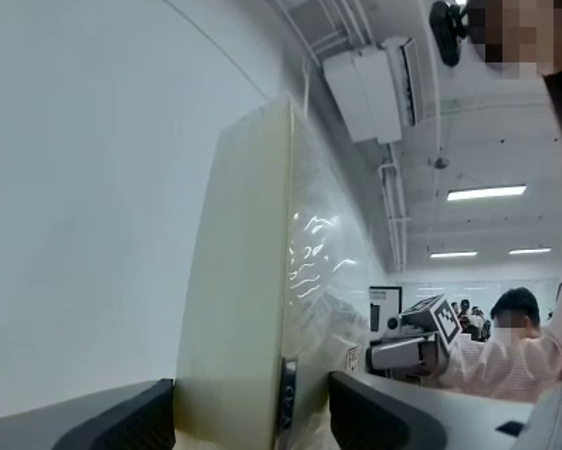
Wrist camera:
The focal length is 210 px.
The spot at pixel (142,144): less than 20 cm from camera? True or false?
False.
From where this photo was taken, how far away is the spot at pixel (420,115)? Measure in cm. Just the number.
184.4
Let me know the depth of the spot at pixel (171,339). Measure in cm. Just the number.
47.9
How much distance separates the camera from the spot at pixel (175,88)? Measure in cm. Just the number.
61.4
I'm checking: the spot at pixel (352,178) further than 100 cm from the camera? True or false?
True.
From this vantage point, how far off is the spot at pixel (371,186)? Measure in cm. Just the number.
354.8
